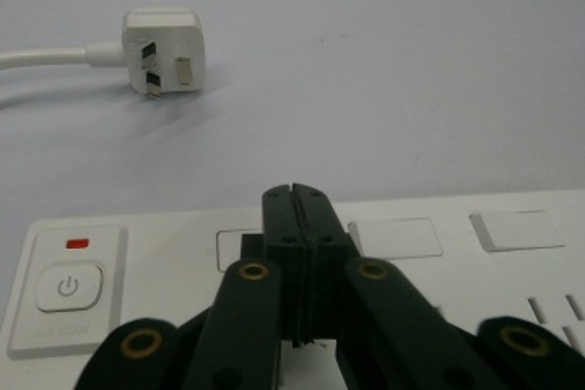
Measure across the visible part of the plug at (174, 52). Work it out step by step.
Physical size ≈ 3.6 cm
Endpoints: (124, 52), (203, 52)
Size in pixels = 203 − 124 = 79 px
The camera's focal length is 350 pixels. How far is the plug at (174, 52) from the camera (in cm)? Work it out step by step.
Distance = focal length × physical size / size in pixels = 350 × 3.6 / 79 = 15.9 cm
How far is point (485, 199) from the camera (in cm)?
12.8
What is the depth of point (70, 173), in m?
0.156
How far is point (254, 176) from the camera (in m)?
0.159
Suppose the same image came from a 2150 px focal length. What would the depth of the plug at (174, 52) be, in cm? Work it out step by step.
Distance = focal length × physical size / size in pixels = 2150 × 3.6 / 79 = 98.0 cm
